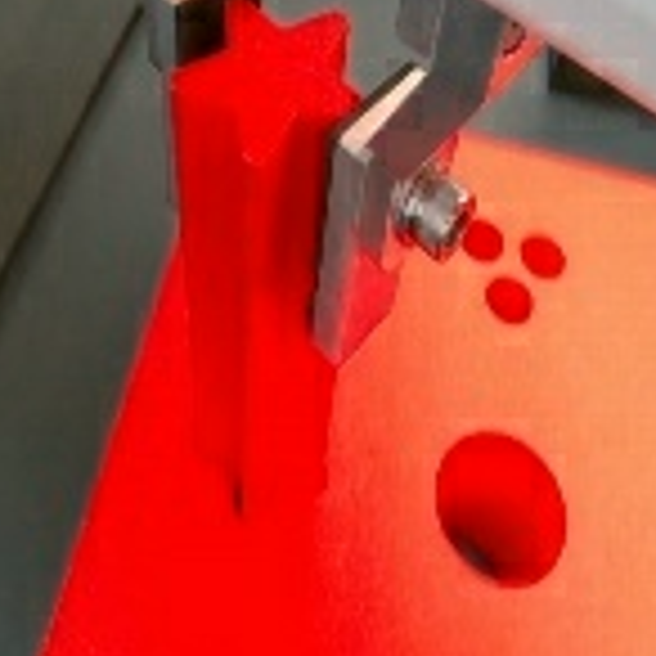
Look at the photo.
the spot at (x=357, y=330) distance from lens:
13.3 cm
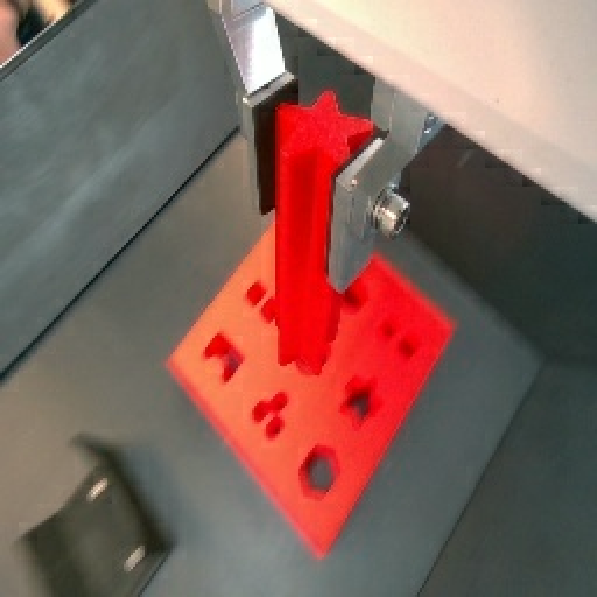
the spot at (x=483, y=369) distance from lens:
43.5 cm
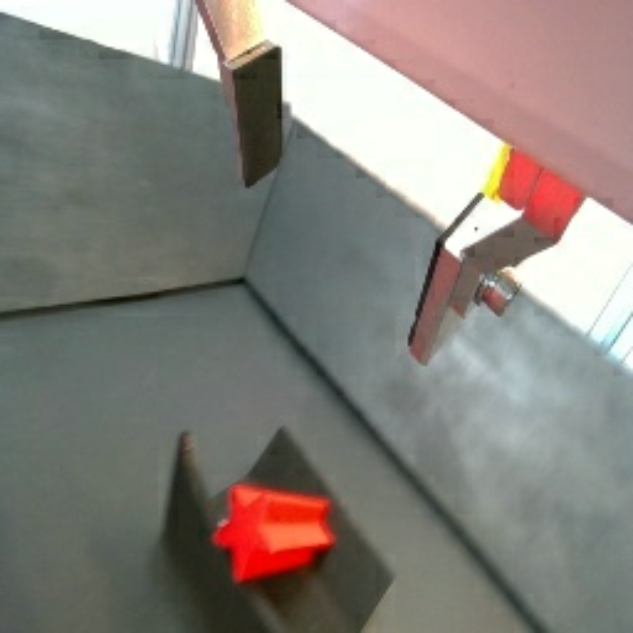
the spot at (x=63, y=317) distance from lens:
36.2 cm
